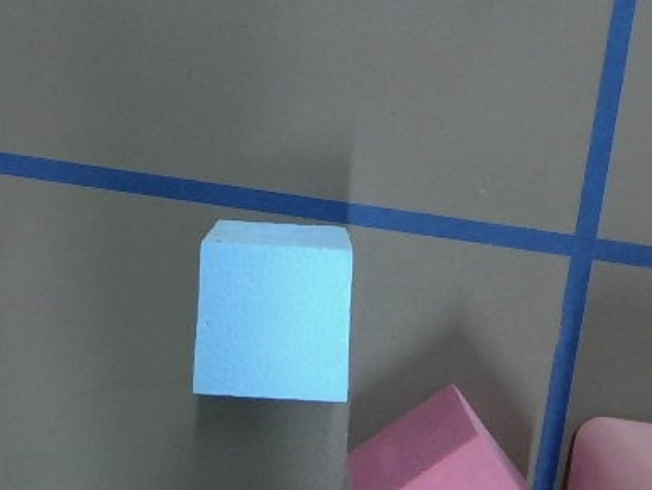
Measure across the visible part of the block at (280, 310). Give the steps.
Actual size ≈ 5.0 cm
Edges: (199, 306), (349, 315)
Size in pixels = √((349 - 199)² + (315 - 306)²) = 150 px
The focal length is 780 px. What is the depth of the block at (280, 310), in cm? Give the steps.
Depth = focal length · actual size / size in pixels = 780 · 5.0 / 150 = 26.0 cm
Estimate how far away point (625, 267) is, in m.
0.36
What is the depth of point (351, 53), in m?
0.35
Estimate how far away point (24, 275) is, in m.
0.36
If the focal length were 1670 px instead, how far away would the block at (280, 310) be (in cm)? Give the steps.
Depth = focal length · actual size / size in pixels = 1670 · 5.0 / 150 = 55.7 cm
